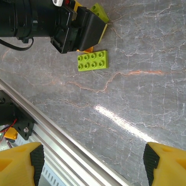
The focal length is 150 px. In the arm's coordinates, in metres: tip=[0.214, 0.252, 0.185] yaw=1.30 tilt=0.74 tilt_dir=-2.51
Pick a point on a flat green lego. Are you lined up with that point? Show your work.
Flat green lego: pixel (92, 60)
Where the gripper would land if lowered straight down: (158, 112)
Error right in the image: about -0.113 m
Error up in the image: about 0.089 m
Image right, in the arm's axes = (cos(yaw), sin(yaw)) = (cos(1.30), sin(1.30)) = (0.267, 0.964)
Image up, in the arm's axes = (-sin(yaw), cos(yaw)) = (-0.964, 0.267)
Move = error right * image right + error up * image up = -0.113 * (0.267, 0.964) + 0.089 * (-0.964, 0.267) = (-0.116, -0.085) m
Goal = tip + move = (0.214, 0.252) + (-0.116, -0.085) = (0.098, 0.167) m
Length of the move = sqrt((-0.116)^2 + (-0.085)^2) = 0.144 m
Lined up (within 0.02 m)? 0.144 >= 0.02, so no
